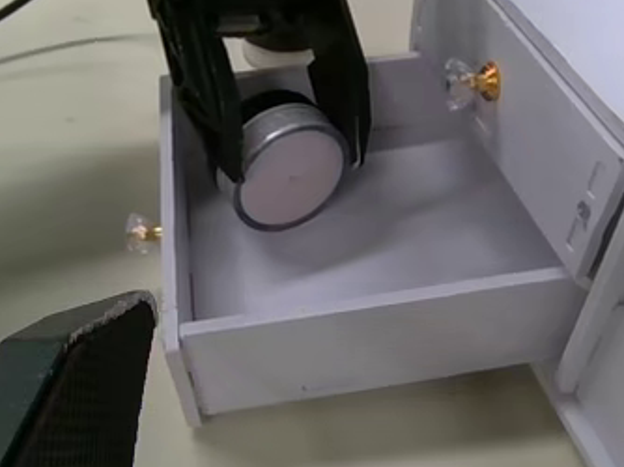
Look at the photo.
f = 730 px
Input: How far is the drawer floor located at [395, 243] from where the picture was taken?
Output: Roughly 0.305 meters.
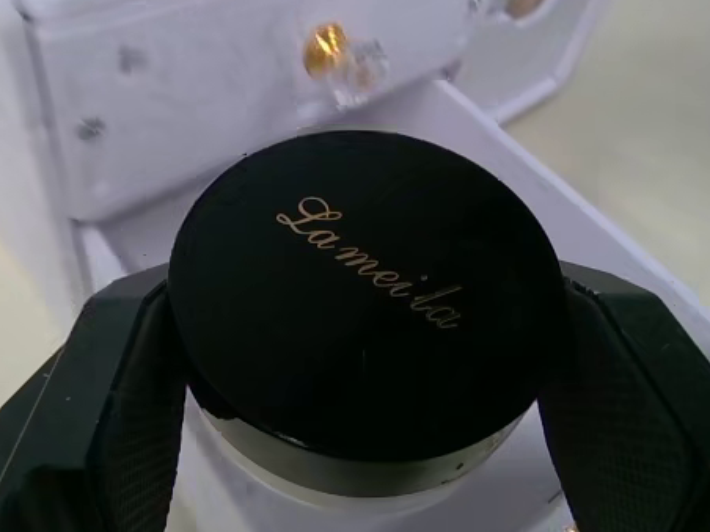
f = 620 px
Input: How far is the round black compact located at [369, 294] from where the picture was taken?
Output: Roughly 0.078 meters.
